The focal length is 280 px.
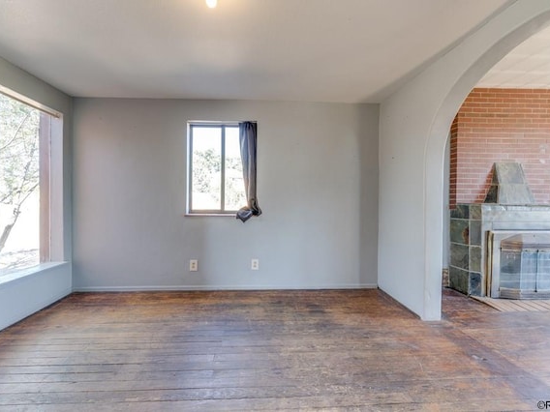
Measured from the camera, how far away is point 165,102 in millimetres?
3352

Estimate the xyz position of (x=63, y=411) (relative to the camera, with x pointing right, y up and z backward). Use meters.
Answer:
(-1.14, -1.11, -1.46)

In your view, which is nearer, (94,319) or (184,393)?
(184,393)

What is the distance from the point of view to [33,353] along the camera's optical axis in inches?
78.5

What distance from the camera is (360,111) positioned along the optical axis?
353cm

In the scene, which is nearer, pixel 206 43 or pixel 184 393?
pixel 184 393

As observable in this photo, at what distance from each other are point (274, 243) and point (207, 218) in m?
0.90

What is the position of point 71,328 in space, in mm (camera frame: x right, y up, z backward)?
(-1799, -1079, -2386)

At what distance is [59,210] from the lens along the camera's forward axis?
3.11 meters

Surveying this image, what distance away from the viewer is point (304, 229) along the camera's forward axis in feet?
11.5

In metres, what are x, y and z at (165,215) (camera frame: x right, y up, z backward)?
(-1.37, -0.11, -3.39)

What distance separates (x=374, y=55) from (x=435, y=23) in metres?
0.49

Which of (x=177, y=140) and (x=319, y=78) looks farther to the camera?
(x=177, y=140)

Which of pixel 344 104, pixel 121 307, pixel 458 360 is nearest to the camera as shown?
pixel 458 360

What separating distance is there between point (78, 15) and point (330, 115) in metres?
2.63

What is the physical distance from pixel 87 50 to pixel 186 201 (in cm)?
175

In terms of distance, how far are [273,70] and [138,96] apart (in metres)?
1.75

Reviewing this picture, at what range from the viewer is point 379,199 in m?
3.55

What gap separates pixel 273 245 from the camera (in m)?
3.49

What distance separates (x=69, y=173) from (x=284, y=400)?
132 inches

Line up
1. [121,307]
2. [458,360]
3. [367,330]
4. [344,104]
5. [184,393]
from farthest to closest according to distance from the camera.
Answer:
[344,104], [121,307], [367,330], [458,360], [184,393]

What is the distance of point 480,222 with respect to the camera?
331 centimetres

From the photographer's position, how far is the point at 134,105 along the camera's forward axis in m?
3.32
